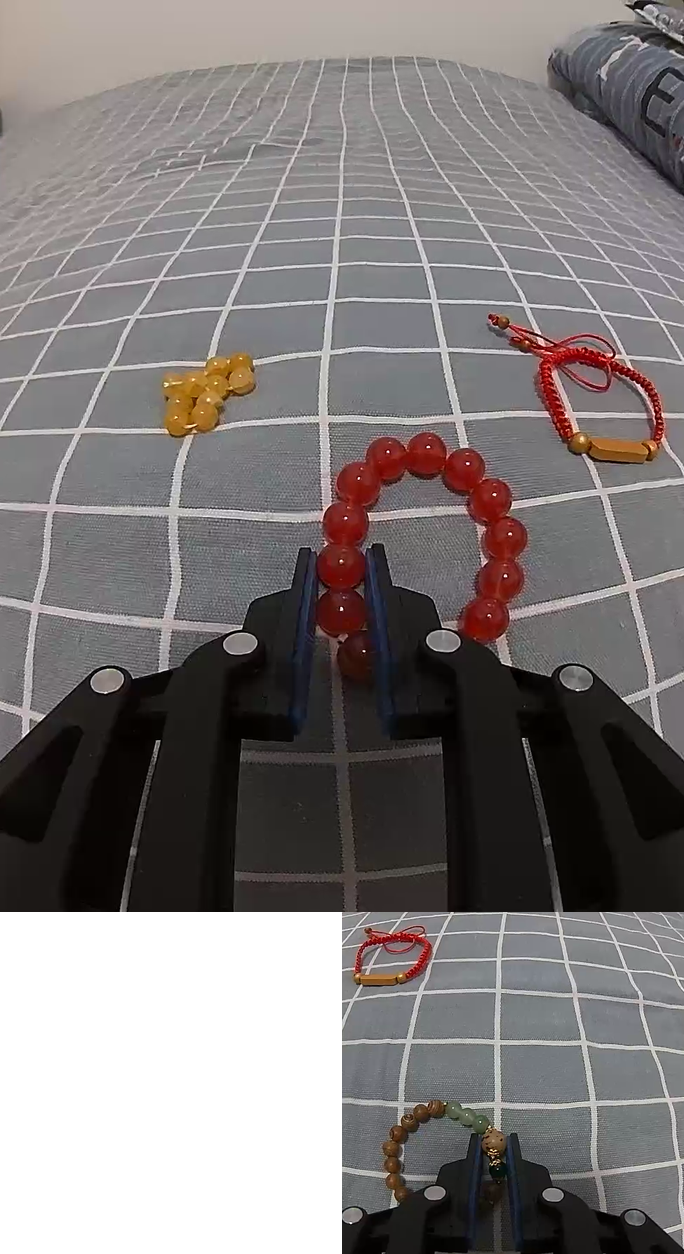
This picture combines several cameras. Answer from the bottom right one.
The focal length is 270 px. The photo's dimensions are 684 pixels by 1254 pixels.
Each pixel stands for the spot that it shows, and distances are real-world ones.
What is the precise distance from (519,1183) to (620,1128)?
71 mm

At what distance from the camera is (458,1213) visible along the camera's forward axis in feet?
0.22

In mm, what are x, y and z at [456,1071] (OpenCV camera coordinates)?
(-29, -6, 134)

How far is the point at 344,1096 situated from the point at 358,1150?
0.03m

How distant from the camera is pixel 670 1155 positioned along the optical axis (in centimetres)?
12.1

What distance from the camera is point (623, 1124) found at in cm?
12.8

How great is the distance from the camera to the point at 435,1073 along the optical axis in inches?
5.23

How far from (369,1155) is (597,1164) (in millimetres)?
109

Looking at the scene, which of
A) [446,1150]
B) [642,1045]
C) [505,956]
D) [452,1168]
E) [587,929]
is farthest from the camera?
[587,929]

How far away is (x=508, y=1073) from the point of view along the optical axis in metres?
0.14

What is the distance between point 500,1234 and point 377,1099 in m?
0.09

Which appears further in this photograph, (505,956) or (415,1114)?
(505,956)

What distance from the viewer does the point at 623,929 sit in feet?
0.70

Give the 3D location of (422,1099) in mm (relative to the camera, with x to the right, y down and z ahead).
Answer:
(-44, 8, 126)

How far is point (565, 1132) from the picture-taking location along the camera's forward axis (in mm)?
125

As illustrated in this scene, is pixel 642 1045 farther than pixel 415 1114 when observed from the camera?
Yes

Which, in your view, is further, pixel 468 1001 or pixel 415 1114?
pixel 468 1001

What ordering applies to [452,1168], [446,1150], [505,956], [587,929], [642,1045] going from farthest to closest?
[587,929] > [505,956] > [642,1045] > [446,1150] > [452,1168]

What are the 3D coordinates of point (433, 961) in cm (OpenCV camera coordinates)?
(-5.6, -8.7, 17.1)

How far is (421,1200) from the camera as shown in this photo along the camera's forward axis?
6.7 centimetres

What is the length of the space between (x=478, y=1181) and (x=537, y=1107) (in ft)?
0.18

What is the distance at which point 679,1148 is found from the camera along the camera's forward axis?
0.12 meters

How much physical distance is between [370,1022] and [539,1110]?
113mm
